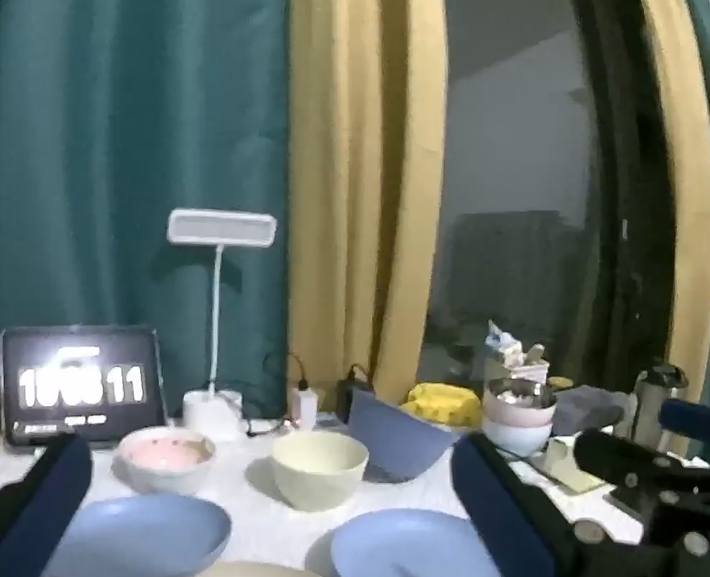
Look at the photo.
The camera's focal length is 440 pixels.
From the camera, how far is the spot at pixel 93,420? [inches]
20.5 inches or so.
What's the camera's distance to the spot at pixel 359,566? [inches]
Maybe 14.0 inches.
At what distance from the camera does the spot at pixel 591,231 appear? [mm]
1403 millimetres.
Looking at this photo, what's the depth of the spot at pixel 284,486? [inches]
Its depth is about 18.3 inches.
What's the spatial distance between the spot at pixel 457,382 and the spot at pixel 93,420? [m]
Close to 0.884 metres.
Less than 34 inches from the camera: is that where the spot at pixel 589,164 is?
No
